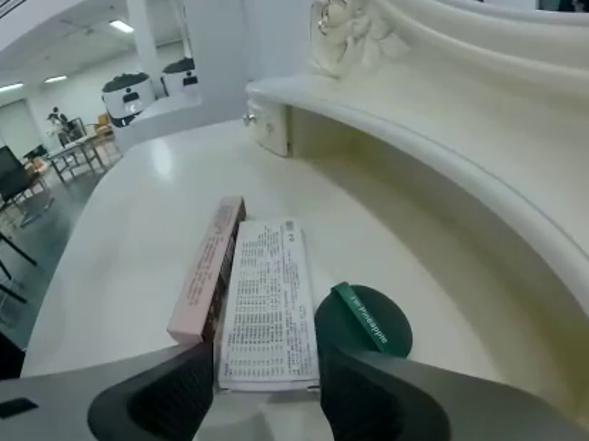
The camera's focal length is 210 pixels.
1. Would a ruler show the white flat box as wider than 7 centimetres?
nope
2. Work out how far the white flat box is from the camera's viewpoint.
about 12 centimetres
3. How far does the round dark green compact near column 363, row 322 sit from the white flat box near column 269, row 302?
about 5 centimetres
